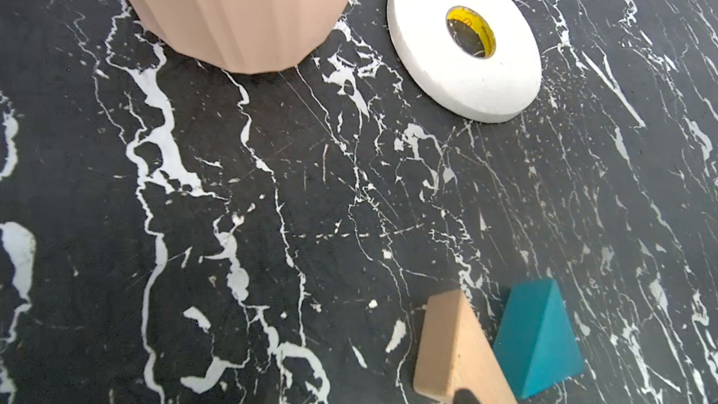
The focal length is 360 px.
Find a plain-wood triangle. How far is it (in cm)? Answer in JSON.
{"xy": [460, 353], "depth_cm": 14.5}
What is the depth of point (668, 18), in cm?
40.0
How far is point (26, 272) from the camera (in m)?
0.127
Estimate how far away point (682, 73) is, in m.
0.369
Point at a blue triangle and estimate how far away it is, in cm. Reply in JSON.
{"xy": [539, 338], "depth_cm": 15.7}
